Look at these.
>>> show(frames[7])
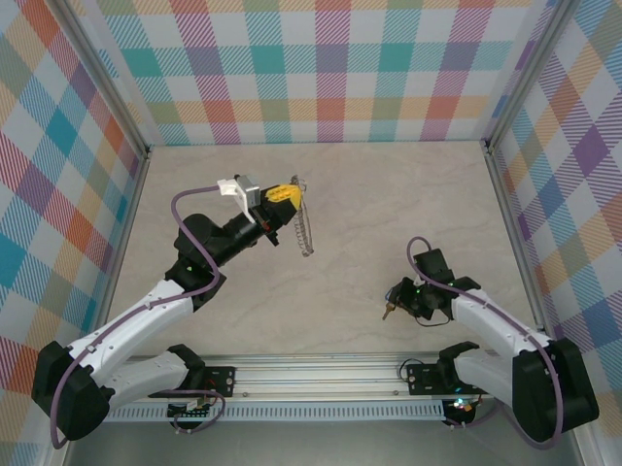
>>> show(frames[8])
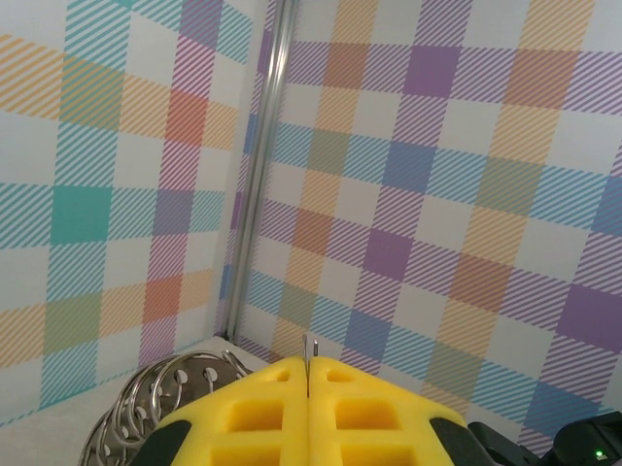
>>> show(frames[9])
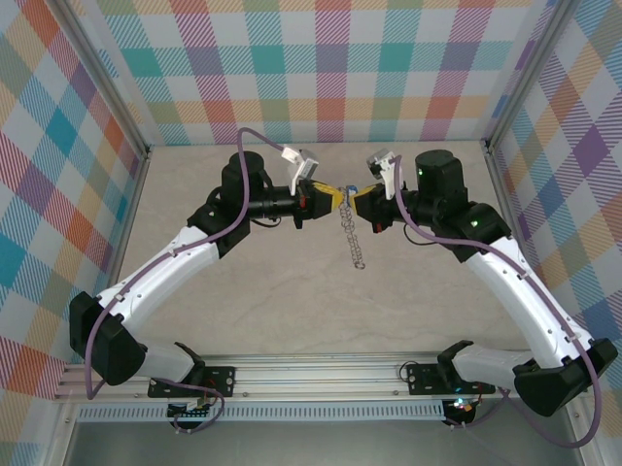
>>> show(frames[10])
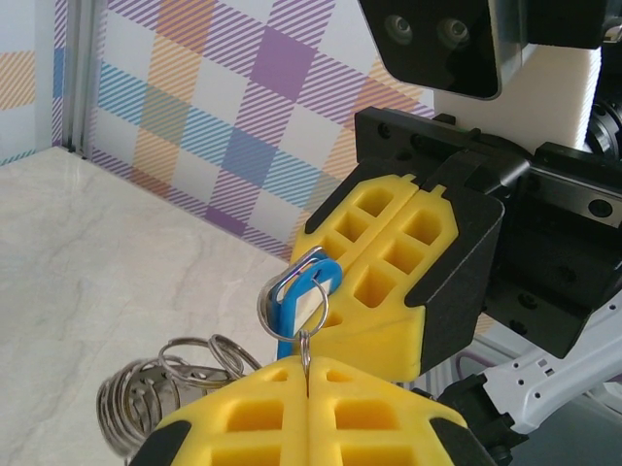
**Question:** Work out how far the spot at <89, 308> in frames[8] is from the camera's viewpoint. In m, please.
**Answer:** 0.623

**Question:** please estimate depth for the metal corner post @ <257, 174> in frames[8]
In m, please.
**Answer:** 0.874

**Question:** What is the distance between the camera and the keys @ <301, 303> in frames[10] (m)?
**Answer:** 0.101

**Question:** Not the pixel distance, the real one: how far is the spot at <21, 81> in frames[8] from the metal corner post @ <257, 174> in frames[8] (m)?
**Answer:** 0.478

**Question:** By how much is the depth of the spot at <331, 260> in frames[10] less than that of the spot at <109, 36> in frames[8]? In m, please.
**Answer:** 0.434

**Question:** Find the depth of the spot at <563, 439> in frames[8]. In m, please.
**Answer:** 0.334

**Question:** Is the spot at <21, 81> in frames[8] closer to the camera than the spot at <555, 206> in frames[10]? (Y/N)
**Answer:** N

